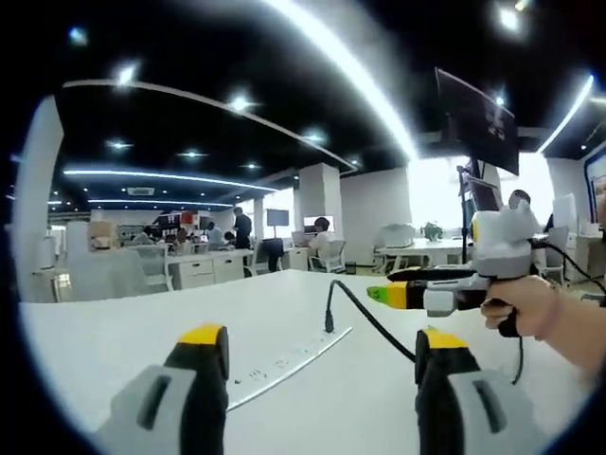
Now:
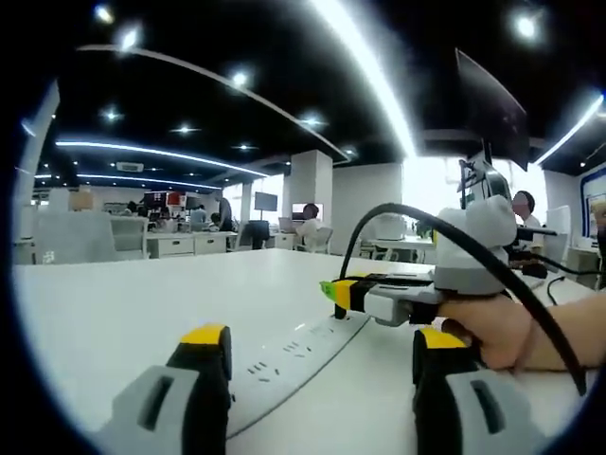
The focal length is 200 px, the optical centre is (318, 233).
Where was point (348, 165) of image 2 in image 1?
[355, 174]
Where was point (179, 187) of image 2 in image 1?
[191, 206]
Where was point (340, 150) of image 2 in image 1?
[345, 160]
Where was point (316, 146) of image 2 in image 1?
[321, 159]
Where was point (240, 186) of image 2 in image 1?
[251, 202]
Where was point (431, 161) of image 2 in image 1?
[434, 162]
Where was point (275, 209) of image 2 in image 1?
[287, 223]
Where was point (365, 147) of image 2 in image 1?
[368, 155]
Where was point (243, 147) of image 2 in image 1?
[251, 166]
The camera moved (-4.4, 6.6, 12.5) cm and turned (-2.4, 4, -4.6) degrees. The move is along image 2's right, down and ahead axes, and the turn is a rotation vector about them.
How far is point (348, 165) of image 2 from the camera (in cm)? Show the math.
Match in image 1: (355, 174)
Lens distortion: small
Corrected for the turn = (355, 174) rotated by (2.4, -4, 4.6) degrees = (346, 168)
Shift in y = 168 - 165 = 3 px, too small to triangulate
Depth by eye ~ 540.7 cm
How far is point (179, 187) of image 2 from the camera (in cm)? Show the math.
Match in image 1: (191, 206)
Lens distortion: too large to triangulate
Depth by eye ~ 548.8 cm
